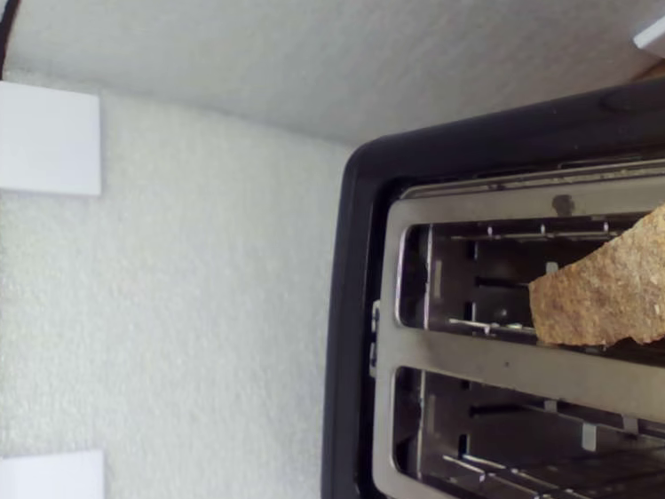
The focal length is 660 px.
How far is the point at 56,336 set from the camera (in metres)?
0.42

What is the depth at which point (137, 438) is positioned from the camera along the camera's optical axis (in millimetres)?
429

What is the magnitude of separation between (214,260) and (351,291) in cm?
14.0

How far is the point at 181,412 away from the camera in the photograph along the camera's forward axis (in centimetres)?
45.2

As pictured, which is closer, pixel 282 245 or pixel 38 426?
pixel 38 426

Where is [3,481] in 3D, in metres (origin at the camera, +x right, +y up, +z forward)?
(-0.180, -0.128, 0.370)

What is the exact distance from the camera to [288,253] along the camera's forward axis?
1.806 feet

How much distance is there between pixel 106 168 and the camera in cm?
48.3

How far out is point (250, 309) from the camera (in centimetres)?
51.2

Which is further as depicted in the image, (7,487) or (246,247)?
(246,247)

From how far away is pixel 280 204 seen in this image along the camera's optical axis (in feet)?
1.85

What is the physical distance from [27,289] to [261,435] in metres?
0.19

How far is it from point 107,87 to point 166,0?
0.362 ft

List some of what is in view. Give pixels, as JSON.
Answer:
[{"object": "toaster", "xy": [374, 287]}, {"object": "silver top plate", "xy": [542, 371]}]

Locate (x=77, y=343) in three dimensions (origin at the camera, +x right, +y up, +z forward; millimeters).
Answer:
(-163, -60, 429)

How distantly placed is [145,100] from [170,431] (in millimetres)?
252

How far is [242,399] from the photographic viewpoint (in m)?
0.48
